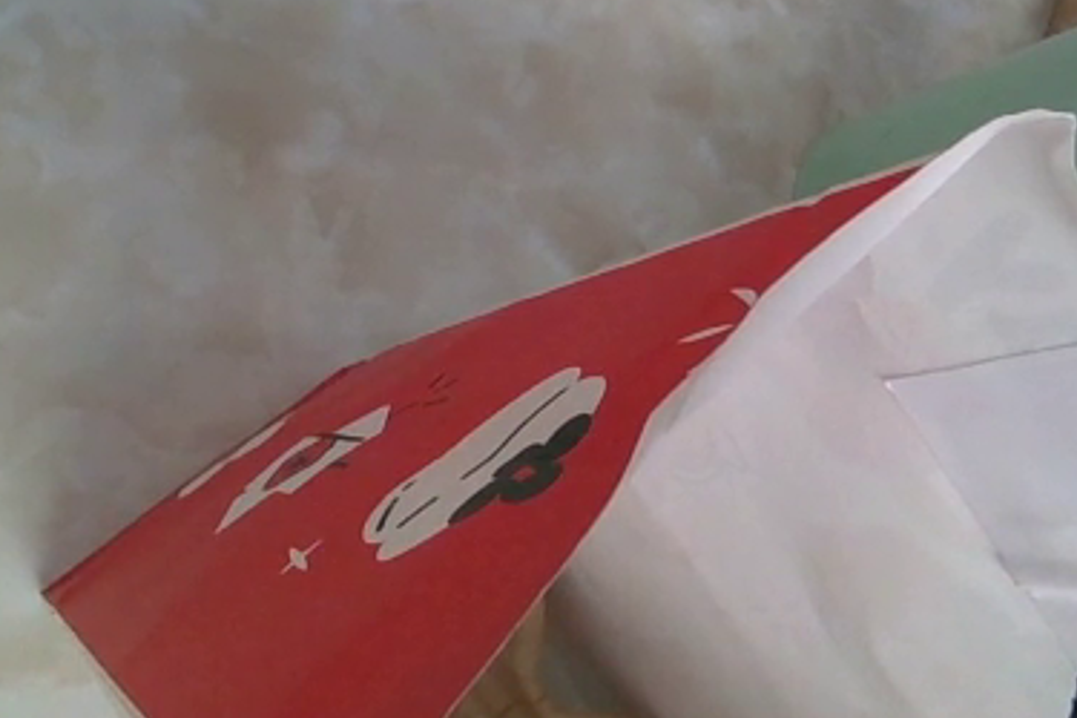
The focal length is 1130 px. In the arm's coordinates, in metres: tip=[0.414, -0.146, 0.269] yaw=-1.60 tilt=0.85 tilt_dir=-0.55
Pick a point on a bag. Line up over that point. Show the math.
Bag: pixel (417, 541)
Going straight down, the gripper lands at: (393, 651)
Offset right in the image: about 0.013 m
Offset up in the image: about 0.011 m
Image right, in the arm's axes = (cos(yaw), sin(yaw)) = (cos(-1.60), sin(-1.60)) = (-0.029, -1.000)
Image up, in the arm's axes = (-sin(yaw), cos(yaw)) = (1.000, -0.029)
Move = offset right * image right + offset up * image up = 0.013 * (-0.029, -1.000) + 0.011 * (1.000, -0.029) = (0.011, -0.013) m
Goal = tip + move = (0.414, -0.146) + (0.011, -0.013) = (0.425, -0.159) m
Length of the move = sqrt(0.011^2 + (-0.013)^2) = 0.017 m
Lined up before moving (within 0.02 m)? 0.017 < 0.02, so yes
